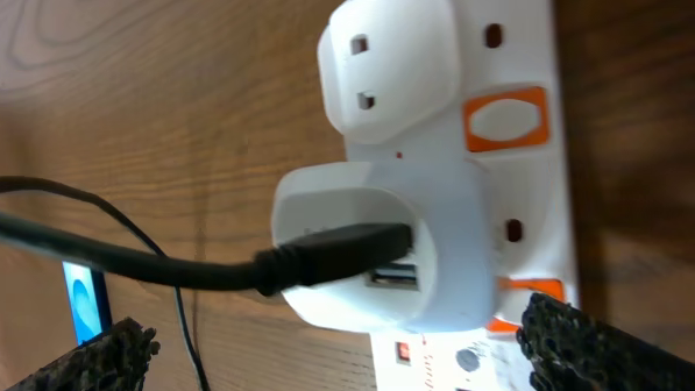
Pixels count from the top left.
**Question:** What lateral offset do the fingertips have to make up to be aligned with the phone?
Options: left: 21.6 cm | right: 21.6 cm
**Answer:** left: 21.6 cm

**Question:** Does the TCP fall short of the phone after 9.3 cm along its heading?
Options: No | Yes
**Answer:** Yes

